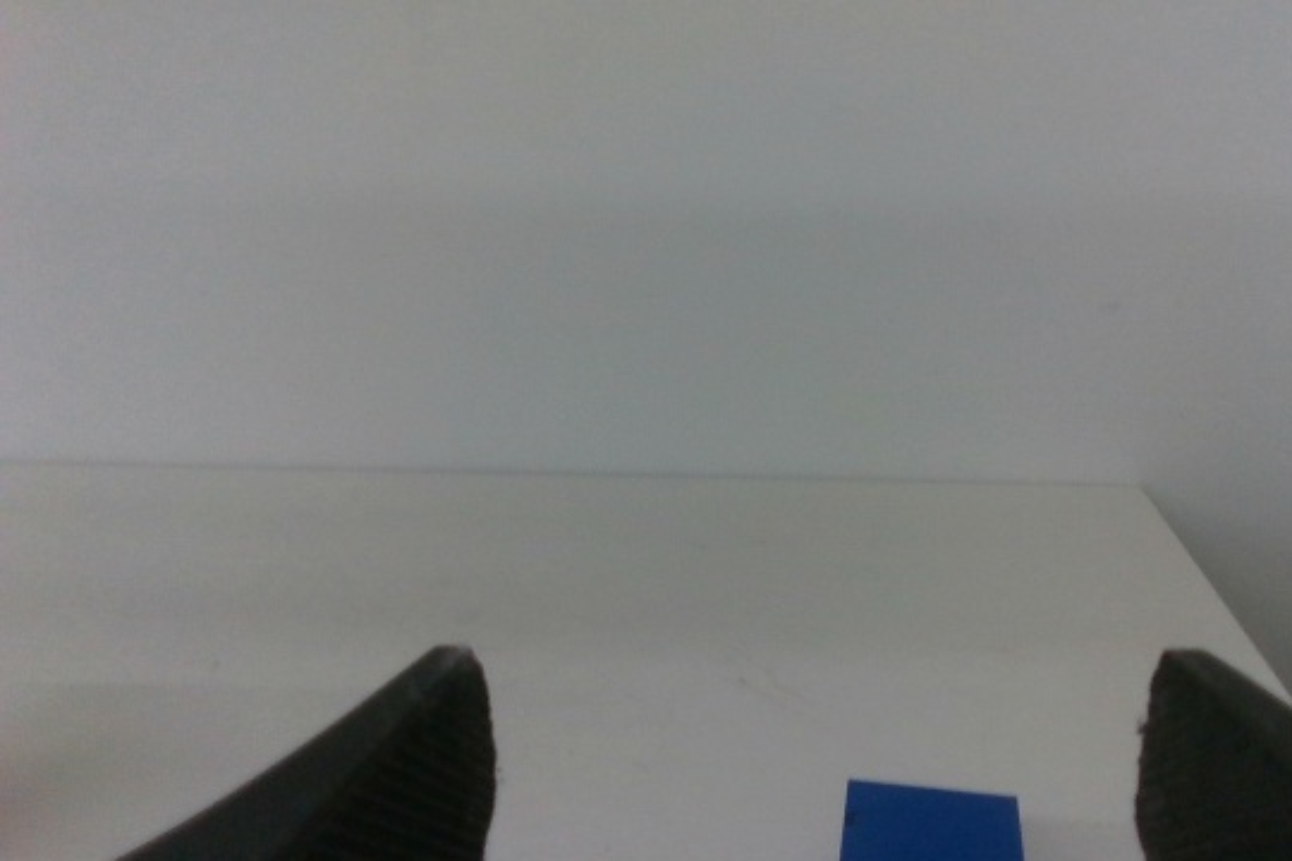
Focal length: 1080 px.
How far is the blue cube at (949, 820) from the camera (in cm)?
32.5
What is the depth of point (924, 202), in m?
0.61
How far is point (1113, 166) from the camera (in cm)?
59.5
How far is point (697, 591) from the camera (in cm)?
53.6
